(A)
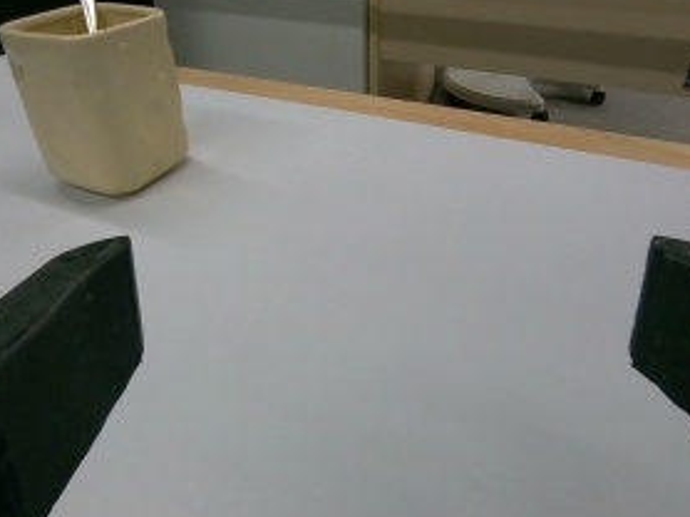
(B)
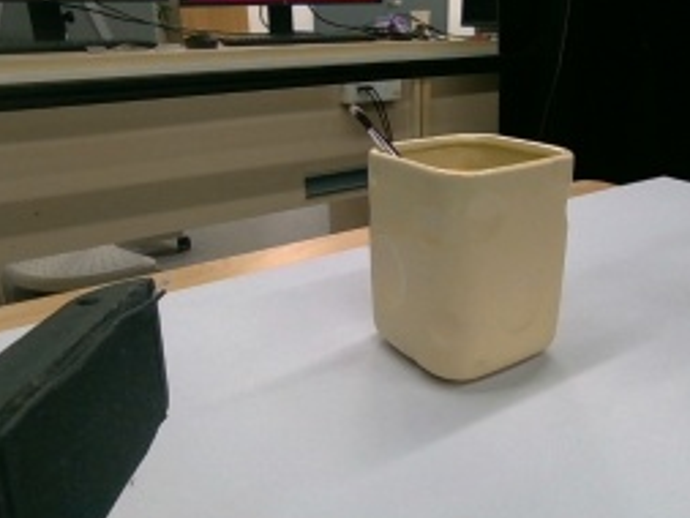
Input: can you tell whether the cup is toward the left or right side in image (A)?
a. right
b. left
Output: b.
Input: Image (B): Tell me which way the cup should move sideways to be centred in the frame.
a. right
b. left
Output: b.
